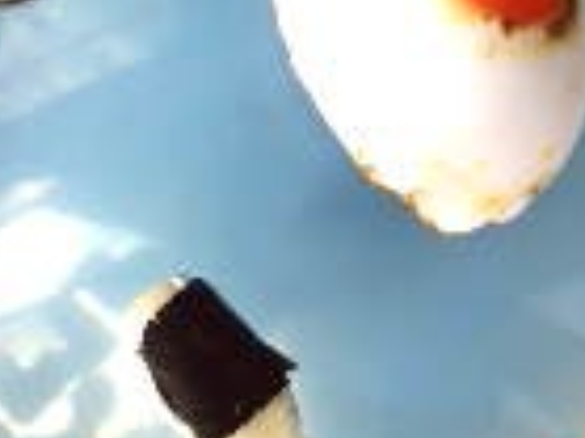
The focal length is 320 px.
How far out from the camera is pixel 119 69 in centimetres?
9.3

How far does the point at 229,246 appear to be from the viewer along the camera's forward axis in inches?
4.29

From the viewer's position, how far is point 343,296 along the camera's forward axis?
0.119 m

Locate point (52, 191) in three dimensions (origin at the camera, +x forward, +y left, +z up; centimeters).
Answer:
(9.5, 8.7, 0.7)

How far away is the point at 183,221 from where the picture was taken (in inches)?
4.14

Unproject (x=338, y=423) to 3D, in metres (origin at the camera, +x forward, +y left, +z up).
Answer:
(0.129, -0.024, -0.087)

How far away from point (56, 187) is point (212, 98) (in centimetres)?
6.7

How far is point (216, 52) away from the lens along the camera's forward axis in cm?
9.8

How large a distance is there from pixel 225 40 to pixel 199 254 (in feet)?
0.251

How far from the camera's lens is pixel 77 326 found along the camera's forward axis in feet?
0.342

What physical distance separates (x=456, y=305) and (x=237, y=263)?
0.090 metres

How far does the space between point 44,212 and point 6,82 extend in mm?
58

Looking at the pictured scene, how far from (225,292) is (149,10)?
0.107m

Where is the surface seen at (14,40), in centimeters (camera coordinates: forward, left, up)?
(8.2, 11.0, 7.0)

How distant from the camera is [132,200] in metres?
0.101

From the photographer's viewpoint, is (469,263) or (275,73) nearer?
(275,73)

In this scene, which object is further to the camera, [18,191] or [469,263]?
[469,263]

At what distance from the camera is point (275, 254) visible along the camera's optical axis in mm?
112

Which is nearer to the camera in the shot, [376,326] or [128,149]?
[128,149]

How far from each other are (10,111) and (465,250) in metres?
0.189

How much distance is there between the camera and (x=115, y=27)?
0.090m
